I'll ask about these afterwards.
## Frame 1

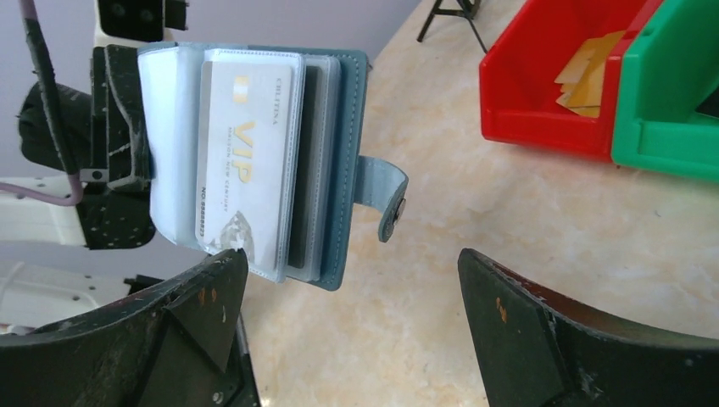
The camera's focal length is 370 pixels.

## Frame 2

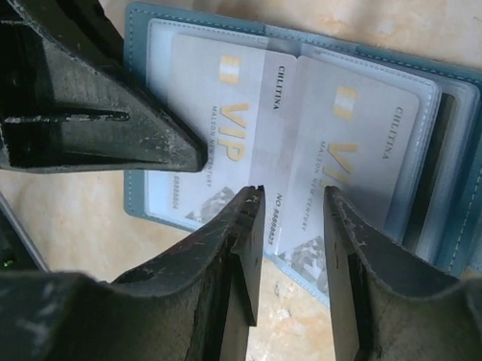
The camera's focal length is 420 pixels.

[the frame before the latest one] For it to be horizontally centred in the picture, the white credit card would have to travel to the right.
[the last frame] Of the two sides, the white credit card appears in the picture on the right.
